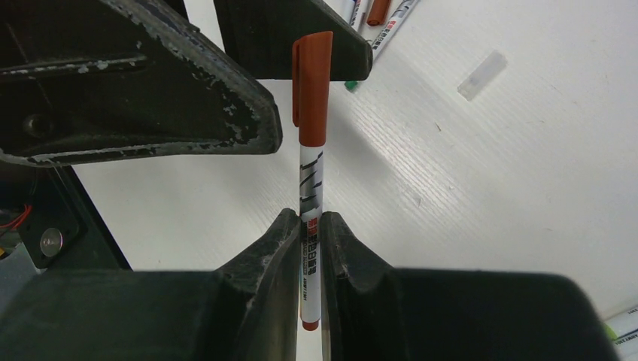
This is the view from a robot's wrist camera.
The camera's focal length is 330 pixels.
Q1. How far is point (x=366, y=271) from where the picture was taken? Round it. Answer in a sentence.
A1. From where the picture was taken, point (x=366, y=271) is about 8 centimetres away.

Q2. Could you figure out which of point (x=346, y=40) and point (x=15, y=219) is farther away? Answer in a sentence.
A2. Of point (x=346, y=40) and point (x=15, y=219), the one sitting further away is point (x=15, y=219).

Q3. Need to know the nearer one: point (x=68, y=20) or point (x=403, y=195). Answer in a sentence.
A3. The nearer to the camera, of point (x=68, y=20) and point (x=403, y=195), is point (x=68, y=20).

